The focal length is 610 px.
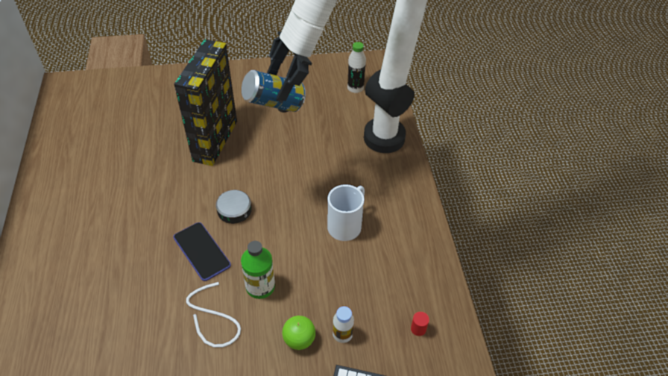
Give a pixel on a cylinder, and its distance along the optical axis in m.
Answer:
(420, 324), 1.267 m

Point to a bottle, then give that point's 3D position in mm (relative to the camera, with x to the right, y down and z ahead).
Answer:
(343, 324), at (19, 278, 1234)

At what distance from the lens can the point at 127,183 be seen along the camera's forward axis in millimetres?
1556

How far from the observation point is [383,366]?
4.115 feet

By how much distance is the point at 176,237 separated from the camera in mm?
1441

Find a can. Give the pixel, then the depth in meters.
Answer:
(233, 207), 1.470 meters

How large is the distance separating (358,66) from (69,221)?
2.836ft

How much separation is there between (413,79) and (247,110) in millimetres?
1347

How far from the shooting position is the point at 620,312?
6.933ft

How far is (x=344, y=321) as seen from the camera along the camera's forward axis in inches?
48.24

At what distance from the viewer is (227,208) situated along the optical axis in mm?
1467

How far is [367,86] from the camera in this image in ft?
5.052

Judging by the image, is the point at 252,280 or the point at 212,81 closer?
the point at 252,280

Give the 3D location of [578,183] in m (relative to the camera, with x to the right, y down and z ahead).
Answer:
(1.006, -0.020, 2.494)

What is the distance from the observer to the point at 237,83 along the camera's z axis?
181.5cm

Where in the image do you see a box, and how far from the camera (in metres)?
(206,101), 1.466 metres

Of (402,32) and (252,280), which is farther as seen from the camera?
(402,32)

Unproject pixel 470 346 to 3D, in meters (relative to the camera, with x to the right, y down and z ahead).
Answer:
(0.288, 0.336, 1.287)

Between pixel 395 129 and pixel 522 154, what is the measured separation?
1.168 meters

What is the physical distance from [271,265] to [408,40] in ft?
1.970

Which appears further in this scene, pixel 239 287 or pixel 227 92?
pixel 227 92
